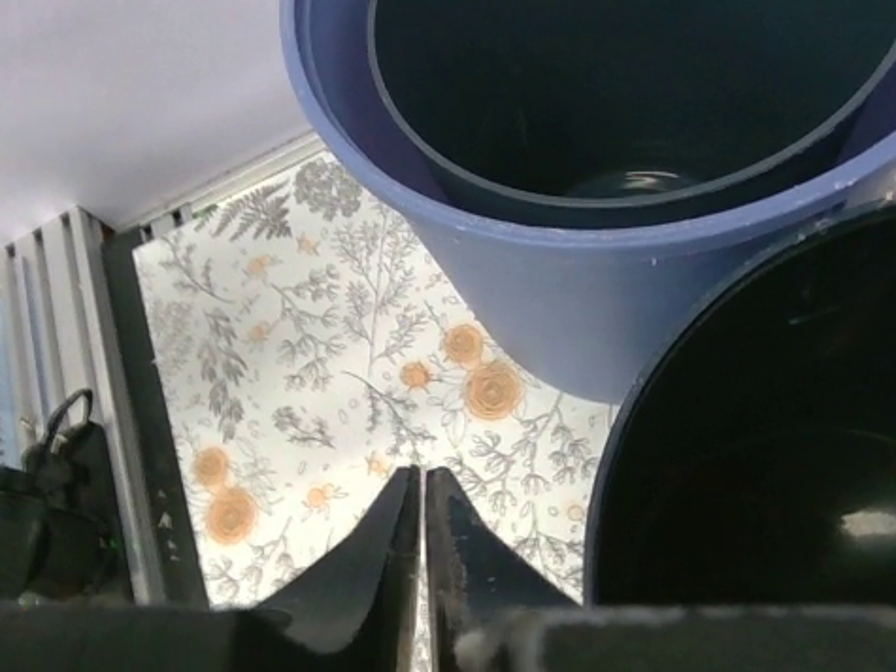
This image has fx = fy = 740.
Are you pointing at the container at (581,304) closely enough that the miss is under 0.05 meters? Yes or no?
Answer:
no
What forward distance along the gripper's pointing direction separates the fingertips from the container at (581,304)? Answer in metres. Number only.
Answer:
0.113
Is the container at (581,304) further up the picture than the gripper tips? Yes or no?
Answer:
yes
